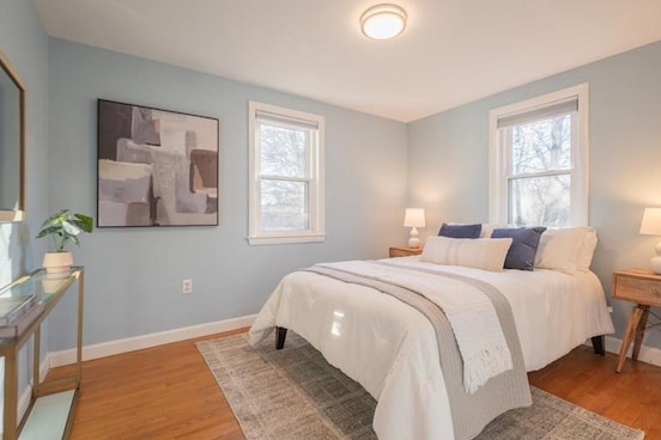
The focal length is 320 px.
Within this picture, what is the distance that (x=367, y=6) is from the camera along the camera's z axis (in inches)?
78.3

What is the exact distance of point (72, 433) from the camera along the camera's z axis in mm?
1712

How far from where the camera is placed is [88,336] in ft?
8.41

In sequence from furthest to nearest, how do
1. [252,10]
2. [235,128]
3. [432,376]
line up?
[235,128] → [252,10] → [432,376]

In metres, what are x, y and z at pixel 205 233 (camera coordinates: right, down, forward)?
(-1.14, 0.12, 3.02)

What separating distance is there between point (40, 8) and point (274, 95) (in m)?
1.80

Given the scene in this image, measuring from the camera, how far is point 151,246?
109 inches

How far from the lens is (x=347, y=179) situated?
155 inches

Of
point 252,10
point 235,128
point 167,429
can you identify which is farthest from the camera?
point 235,128

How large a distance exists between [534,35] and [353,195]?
7.73 ft

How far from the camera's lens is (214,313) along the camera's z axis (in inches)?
121

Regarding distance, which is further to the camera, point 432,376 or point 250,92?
point 250,92

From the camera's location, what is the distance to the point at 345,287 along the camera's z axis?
2.02 metres

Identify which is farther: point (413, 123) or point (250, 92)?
point (413, 123)

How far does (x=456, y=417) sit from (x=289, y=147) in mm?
2936

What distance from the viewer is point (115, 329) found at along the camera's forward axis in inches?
104

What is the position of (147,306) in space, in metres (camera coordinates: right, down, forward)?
(-1.51, 0.72, 2.77)

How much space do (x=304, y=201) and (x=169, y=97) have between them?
1650mm

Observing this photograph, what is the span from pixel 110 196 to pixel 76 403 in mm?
1421

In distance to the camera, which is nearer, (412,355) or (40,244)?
(412,355)

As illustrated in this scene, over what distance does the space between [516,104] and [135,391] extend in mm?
3985

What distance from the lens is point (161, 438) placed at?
1.67m

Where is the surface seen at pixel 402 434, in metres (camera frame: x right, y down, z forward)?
(0.29, 0.85, 1.28)
